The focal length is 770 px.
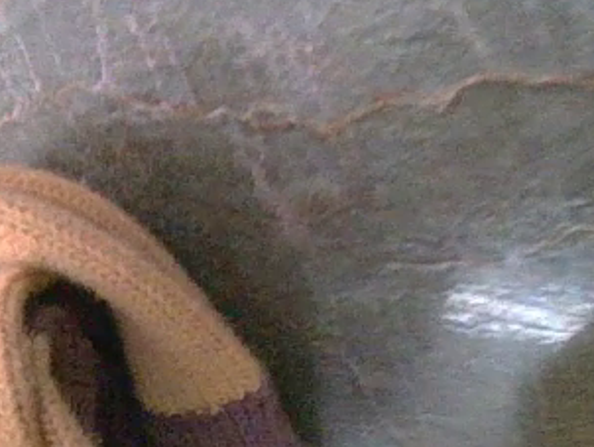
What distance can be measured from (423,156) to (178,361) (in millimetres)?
38

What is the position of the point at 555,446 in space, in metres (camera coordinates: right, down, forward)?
(0.032, 0.028, 0.097)

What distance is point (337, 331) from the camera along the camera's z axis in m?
0.106

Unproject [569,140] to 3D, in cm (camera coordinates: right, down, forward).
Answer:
(2.7, -0.8, 8.1)

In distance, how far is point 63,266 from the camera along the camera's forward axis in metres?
0.088

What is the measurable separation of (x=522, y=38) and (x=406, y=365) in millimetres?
45

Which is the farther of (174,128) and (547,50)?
(174,128)

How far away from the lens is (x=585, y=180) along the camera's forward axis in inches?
3.21

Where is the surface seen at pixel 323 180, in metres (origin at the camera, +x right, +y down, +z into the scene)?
(0.003, -0.005, 0.096)

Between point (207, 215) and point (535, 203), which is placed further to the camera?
point (207, 215)

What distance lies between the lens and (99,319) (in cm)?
9.7

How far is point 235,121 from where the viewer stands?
9.9 cm

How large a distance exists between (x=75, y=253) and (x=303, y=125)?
0.103 ft

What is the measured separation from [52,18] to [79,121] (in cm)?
1.5

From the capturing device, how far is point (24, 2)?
107mm

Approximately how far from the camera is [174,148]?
0.105 meters

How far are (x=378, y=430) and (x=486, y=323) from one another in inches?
1.02

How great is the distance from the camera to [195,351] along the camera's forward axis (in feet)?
0.307

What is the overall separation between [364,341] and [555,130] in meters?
0.038

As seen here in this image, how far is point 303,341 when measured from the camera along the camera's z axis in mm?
109

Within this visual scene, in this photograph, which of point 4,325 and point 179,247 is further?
point 179,247
